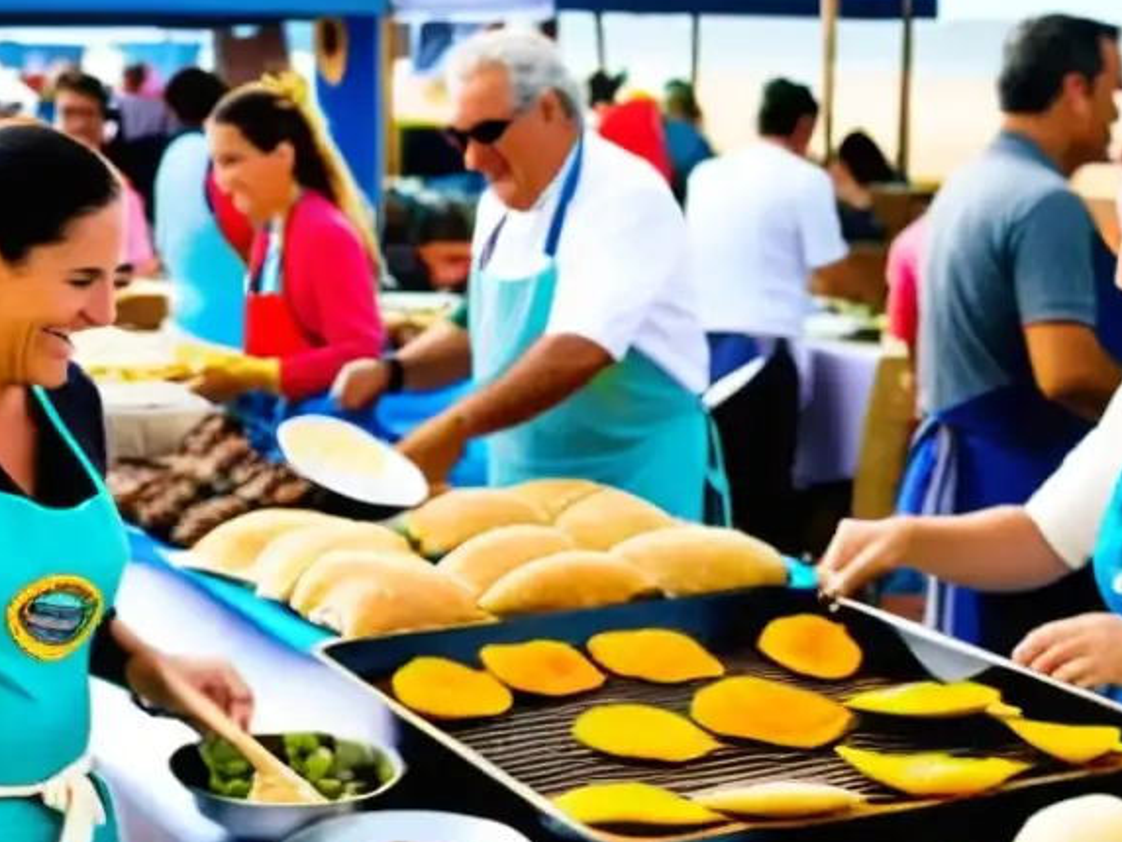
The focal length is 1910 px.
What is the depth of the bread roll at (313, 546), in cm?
248.0
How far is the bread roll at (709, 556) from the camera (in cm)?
235.2
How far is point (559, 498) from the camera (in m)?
2.732
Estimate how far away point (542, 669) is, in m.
2.041
